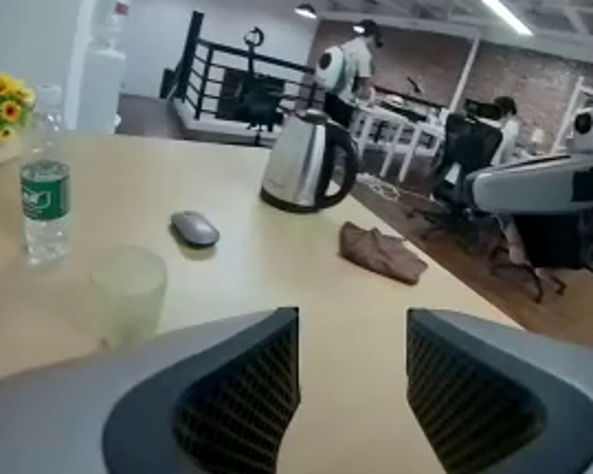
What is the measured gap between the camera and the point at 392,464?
0.312m

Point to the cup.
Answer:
(128, 290)

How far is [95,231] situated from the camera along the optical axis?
50.6cm

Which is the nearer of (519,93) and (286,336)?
(286,336)

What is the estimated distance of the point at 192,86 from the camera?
147.46 inches

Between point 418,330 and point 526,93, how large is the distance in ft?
17.434

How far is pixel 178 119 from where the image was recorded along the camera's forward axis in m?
3.853

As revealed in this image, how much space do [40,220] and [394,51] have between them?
5.675 metres

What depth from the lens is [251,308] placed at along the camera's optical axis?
470 mm

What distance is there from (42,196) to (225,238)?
0.297 metres

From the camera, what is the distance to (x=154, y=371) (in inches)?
3.20

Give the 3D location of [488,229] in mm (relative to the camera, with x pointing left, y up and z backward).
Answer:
(-1702, 10, -2687)

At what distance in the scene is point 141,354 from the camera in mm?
88

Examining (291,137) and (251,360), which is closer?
(251,360)

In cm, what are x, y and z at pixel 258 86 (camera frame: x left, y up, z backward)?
(37.4, 132.9, -277.3)

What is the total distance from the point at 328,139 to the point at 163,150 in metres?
0.459

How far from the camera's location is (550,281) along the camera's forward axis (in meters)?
2.393

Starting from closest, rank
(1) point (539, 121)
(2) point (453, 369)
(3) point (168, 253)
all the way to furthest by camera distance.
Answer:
(2) point (453, 369)
(3) point (168, 253)
(1) point (539, 121)
